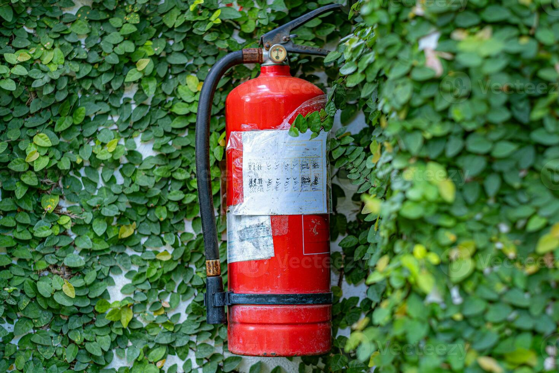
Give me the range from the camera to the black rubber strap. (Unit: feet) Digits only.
3.8
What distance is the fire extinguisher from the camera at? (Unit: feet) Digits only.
3.9
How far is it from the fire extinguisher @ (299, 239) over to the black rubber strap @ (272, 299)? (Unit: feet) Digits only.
0.3
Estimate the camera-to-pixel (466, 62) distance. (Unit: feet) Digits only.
2.9
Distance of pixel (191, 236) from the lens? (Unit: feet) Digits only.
4.3
